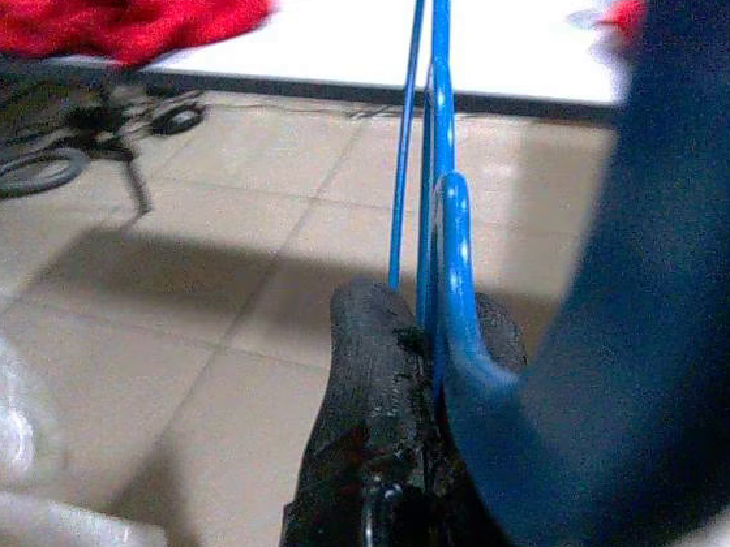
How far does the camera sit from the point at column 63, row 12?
It's 44.8 centimetres away.

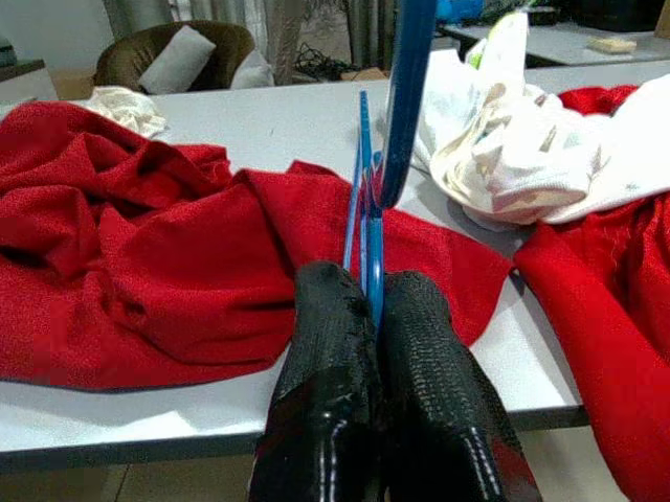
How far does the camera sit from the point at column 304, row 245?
It's 20.4 centimetres away.

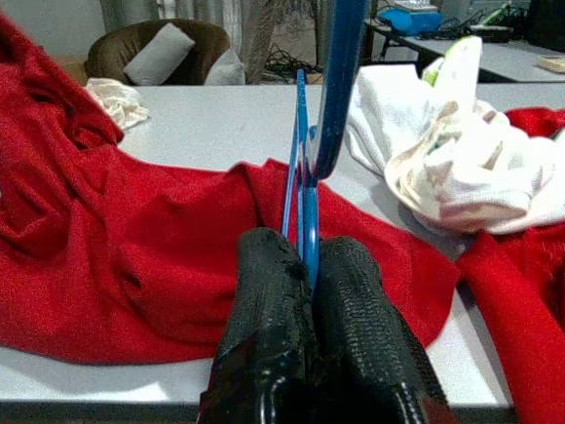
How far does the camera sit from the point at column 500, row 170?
It's 30.0 centimetres away.

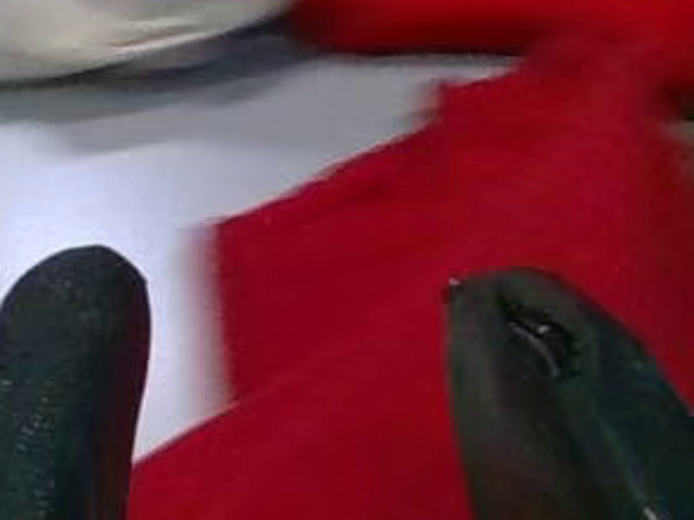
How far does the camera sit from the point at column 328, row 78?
It's 37.8 centimetres away.

